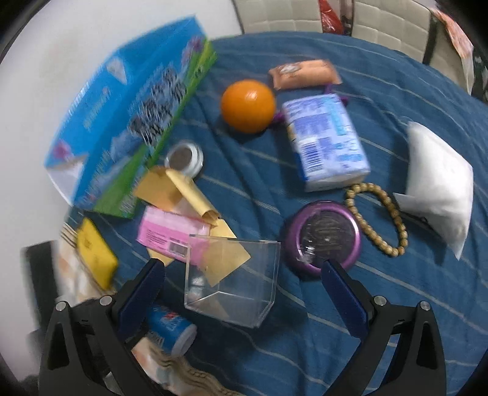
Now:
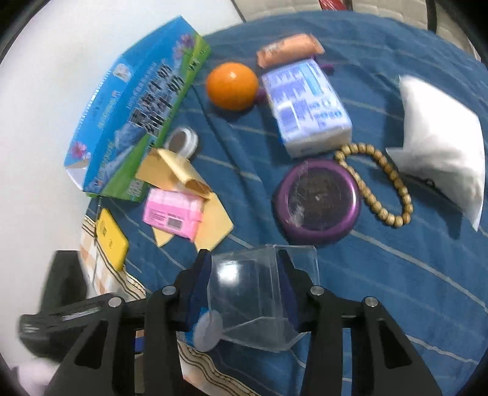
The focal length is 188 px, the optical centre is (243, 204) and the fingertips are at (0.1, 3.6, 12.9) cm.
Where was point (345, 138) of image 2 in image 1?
[358, 179]
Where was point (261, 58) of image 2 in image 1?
[276, 78]
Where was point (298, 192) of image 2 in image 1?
[310, 232]
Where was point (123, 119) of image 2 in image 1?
[121, 126]
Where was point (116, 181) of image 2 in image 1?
[109, 195]
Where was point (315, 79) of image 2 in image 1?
[339, 116]
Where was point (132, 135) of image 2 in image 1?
[129, 145]
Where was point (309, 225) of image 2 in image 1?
[321, 262]
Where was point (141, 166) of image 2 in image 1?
[138, 181]
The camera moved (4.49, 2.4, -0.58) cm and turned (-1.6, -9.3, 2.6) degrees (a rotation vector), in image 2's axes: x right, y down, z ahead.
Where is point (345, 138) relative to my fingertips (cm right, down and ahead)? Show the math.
In image 1: (358, 179)
Lens distortion: too large to triangulate
Depth ≈ 14.1 cm
Right of the camera ≈ 8.9 cm
Down from the camera ≈ -5.8 cm
Offset = (right, down, depth) − fingertips = (8.9, -5.8, 14.1) − (0.1, 3.6, 12.9) = (8.8, -9.4, 1.2) cm
If I closed now, would that point be between the fingertips? no
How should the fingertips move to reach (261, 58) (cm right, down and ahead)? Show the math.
In image 1: (276, 78)
Lens distortion: large, but it has little effect on this depth
Corrected for the turn = (276, 78) rotated by (1.6, 9.3, -2.6) degrees = (303, 63)
Disparity in x = 303 − 261 = 42 px
Pixels from centre = 303 − 243 = 60 px
Depth = (focal length × move right − pixels from centre × move ahead) / disparity = (188 × 4.49 − 60 × (-0.58)) / 42 = (844.12 − (-34.8)) / 42 = 878.92 / 42 = 20.9 cm
Right of the camera ≈ 2.6 cm
Down from the camera ≈ -21.0 cm
Offset = (right, down, depth) − fingertips = (2.6, -21.0, 20.9) − (0.1, 3.6, 12.9) = (2.5, -24.6, 8.0) cm
If I closed now, would that point be between the fingertips? no
